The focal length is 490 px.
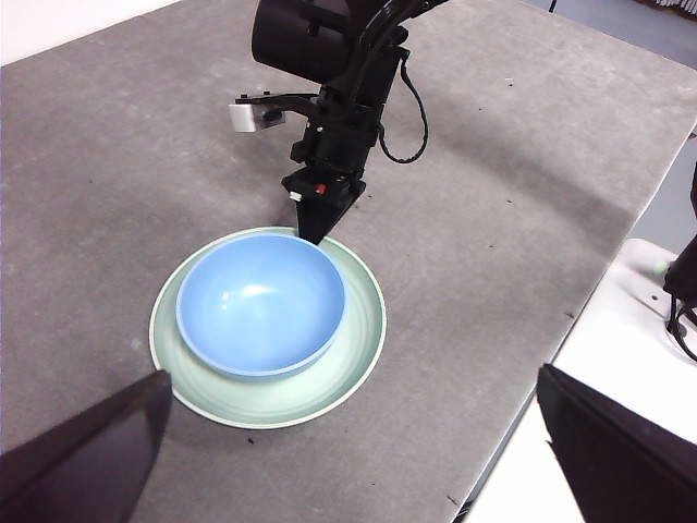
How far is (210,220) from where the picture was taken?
20.81 inches

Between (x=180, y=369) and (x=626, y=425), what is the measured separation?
0.36 metres

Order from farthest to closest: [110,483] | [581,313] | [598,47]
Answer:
1. [598,47]
2. [581,313]
3. [110,483]

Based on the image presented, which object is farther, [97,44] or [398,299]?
[97,44]

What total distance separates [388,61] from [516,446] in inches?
12.65

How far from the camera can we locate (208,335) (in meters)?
0.41

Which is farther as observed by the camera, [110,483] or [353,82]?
[353,82]

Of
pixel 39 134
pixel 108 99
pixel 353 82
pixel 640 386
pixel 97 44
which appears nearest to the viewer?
pixel 353 82

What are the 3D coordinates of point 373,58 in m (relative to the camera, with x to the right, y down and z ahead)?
(0.012, -0.149, 0.363)

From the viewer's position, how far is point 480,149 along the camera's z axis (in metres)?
0.65

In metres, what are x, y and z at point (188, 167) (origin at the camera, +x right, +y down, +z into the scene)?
(-0.196, -0.111, 0.579)

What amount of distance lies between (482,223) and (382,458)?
0.945 ft

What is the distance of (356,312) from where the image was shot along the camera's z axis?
442mm

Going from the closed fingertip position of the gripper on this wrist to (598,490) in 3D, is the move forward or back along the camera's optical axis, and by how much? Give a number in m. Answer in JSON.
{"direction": "back", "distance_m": 0.027}

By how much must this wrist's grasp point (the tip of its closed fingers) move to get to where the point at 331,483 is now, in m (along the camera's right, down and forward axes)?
(-0.020, 0.136, 0.249)

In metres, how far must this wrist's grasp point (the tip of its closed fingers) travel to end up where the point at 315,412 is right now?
0.26

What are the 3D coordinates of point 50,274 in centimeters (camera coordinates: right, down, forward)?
(-28.9, 1.1, 47.0)

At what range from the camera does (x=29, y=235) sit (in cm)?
49.6

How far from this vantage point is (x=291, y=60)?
0.37m

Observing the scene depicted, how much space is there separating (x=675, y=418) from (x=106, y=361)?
488 millimetres

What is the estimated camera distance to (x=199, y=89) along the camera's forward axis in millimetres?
678

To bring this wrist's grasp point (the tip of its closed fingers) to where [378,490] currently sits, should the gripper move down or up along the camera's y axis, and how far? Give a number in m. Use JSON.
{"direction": "down", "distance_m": 0.142}

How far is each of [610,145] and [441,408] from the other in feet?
1.54

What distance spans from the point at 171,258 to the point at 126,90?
30.7 cm

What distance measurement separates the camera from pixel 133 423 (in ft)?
0.34

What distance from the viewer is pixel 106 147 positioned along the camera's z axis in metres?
0.59
